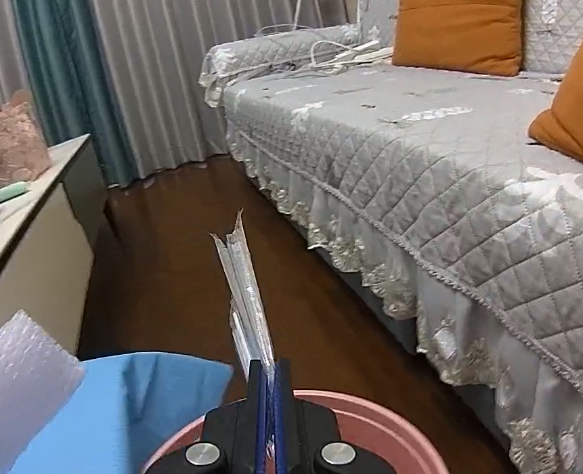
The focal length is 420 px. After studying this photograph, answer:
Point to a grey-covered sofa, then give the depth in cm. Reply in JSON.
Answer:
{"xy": [506, 181], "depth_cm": 35.5}

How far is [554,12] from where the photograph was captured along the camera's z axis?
781mm

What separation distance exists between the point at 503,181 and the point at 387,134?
0.215 meters

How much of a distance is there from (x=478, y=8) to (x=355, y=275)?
80.5cm

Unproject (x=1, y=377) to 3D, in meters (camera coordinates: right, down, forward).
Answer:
(-0.134, 0.062, 0.150)

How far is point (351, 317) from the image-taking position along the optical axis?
0.858 m

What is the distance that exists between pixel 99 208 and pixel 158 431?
38.82 inches

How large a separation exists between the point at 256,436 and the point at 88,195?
1.150 metres

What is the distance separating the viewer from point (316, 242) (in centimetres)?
81.2

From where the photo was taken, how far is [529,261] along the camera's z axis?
0.329 metres

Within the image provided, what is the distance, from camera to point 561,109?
36.5 centimetres

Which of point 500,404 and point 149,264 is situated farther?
point 149,264

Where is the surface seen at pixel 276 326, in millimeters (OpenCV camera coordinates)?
(-31, 192, 878)

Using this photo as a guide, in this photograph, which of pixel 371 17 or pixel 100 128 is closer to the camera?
pixel 371 17

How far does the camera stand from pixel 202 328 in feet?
3.006

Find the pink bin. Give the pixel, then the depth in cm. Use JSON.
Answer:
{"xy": [377, 438], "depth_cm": 31.5}

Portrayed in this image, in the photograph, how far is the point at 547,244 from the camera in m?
0.307

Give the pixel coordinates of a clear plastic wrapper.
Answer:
(245, 296)

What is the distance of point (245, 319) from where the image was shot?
0.128 metres

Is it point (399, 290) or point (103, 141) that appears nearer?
point (399, 290)
